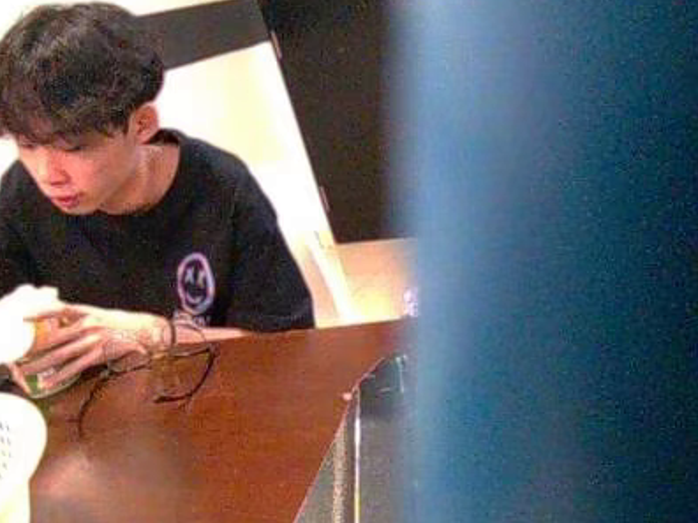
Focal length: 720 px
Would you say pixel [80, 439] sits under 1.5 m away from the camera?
Yes
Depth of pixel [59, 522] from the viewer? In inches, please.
Maybe 21.3 in.
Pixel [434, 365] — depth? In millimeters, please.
About 83 mm.
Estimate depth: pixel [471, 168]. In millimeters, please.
Close to 98 mm.
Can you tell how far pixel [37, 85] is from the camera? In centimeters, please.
73.2 cm, roughly.
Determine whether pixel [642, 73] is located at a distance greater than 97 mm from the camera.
No
